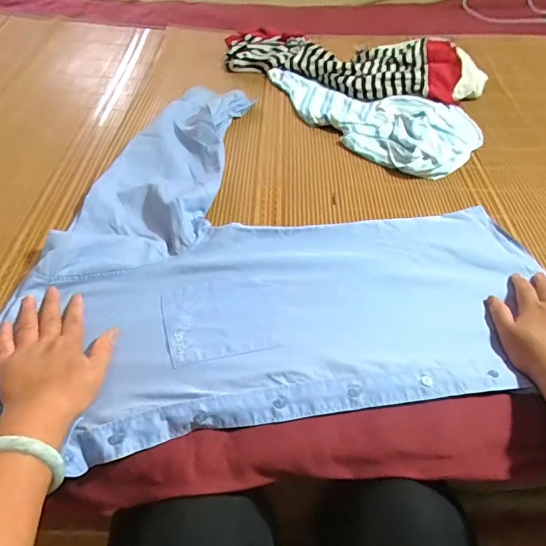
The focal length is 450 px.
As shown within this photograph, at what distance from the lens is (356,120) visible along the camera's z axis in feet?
2.846

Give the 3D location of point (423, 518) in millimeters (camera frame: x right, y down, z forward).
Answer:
(147, 240, 443)

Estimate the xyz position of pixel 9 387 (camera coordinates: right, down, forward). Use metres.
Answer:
(-0.259, 0.113, 0.445)

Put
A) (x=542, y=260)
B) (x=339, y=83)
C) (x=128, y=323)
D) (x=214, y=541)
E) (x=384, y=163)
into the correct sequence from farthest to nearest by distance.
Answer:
(x=339, y=83)
(x=384, y=163)
(x=542, y=260)
(x=128, y=323)
(x=214, y=541)

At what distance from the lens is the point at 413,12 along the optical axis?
132.4 centimetres

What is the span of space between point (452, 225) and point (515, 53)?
68.3 centimetres

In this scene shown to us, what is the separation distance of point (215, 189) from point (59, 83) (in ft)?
1.724

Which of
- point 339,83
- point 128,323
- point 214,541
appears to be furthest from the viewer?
point 339,83

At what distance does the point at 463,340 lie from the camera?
545 mm

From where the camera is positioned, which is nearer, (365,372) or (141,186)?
(365,372)

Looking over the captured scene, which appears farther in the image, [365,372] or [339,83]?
[339,83]

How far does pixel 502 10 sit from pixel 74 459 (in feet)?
5.254

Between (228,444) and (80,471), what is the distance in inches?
5.61

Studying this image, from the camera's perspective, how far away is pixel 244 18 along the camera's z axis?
125.7 cm

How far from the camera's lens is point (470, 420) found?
47.5 cm

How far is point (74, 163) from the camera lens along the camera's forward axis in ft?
2.465

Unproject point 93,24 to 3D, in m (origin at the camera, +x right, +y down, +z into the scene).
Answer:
(-0.448, -0.621, 1.131)

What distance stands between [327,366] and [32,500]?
292mm

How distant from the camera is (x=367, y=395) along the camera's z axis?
0.473 m

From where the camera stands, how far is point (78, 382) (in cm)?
45.1

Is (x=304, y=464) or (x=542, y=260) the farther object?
(x=542, y=260)

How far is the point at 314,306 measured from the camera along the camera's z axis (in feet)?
1.808

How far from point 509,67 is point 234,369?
1032 mm
